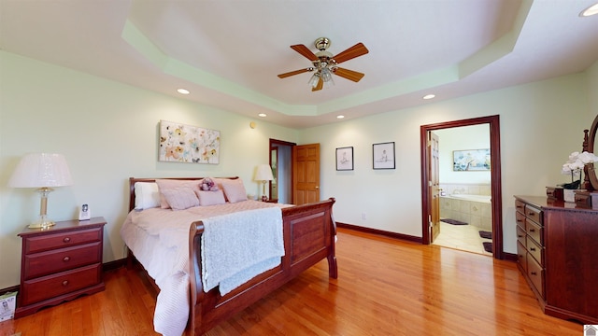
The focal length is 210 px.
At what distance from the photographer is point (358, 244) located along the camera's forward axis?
139 inches

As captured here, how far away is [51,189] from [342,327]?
3075 millimetres

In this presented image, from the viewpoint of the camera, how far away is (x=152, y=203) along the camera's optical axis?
8.71ft

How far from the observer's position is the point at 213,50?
2338 mm

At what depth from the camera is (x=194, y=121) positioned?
3.42 m

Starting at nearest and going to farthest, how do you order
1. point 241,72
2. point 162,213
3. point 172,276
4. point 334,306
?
point 172,276 → point 334,306 → point 162,213 → point 241,72

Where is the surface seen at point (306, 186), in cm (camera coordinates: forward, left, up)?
(511, -19, -44)

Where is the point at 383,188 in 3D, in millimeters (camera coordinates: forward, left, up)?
(4012, -1609, -382)

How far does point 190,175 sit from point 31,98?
1789 mm

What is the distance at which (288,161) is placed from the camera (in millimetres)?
6004

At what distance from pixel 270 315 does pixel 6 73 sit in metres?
3.39

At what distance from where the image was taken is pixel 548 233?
1.77 meters

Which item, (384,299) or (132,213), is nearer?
(384,299)

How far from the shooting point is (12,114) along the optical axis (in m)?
2.07

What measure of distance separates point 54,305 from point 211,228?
1.94 metres

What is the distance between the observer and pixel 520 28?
174cm

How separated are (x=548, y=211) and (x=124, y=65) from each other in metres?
4.31

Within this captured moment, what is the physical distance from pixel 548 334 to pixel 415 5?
2.70 meters

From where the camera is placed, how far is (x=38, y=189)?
2172 mm

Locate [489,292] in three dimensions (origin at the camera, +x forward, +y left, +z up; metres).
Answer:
(2.08, -1.88, -1.23)

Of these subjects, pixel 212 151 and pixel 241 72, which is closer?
pixel 241 72

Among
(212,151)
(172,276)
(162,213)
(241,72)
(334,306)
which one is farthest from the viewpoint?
(212,151)
